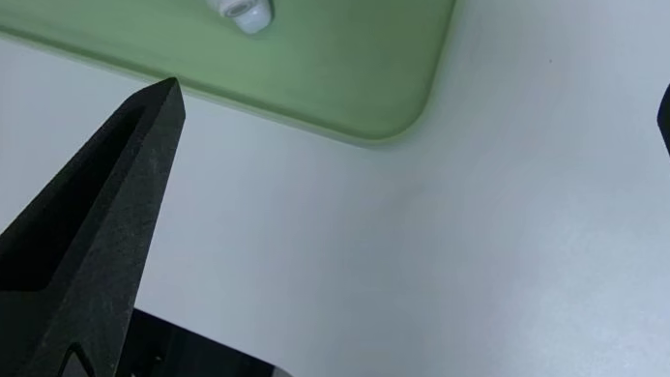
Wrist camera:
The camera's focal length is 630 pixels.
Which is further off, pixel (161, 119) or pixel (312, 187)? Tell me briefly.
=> pixel (312, 187)
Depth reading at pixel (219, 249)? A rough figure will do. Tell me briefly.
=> 16 inches.
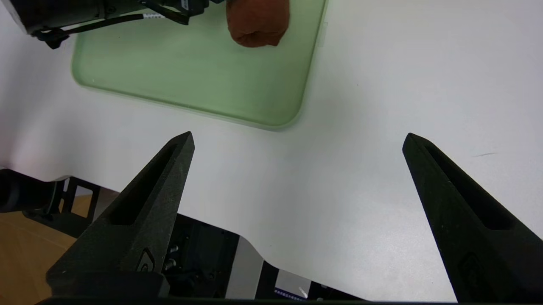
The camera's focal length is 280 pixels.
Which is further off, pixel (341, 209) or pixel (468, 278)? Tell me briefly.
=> pixel (341, 209)
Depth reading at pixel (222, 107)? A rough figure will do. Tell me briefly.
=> 14 inches.
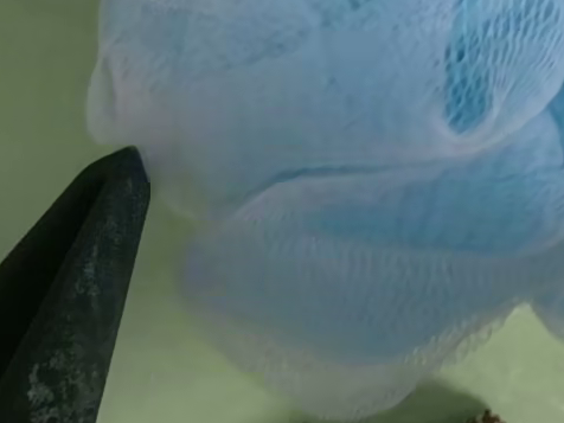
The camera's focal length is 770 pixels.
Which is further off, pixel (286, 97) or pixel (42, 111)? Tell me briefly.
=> pixel (42, 111)
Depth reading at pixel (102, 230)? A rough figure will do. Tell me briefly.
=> 4 inches.
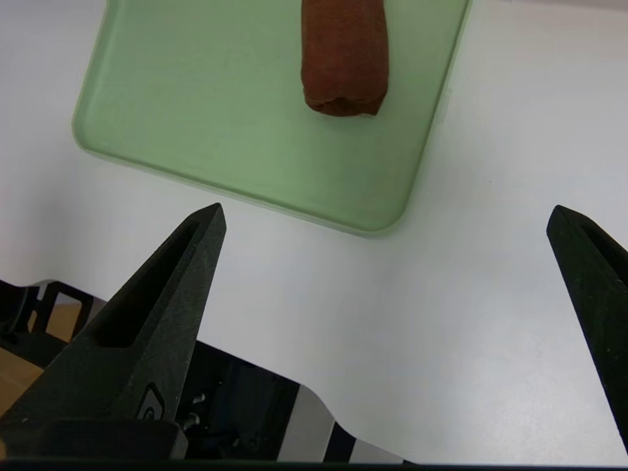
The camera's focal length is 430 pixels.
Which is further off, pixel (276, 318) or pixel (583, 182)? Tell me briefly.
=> pixel (276, 318)
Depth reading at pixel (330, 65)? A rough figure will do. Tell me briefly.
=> 13 inches.
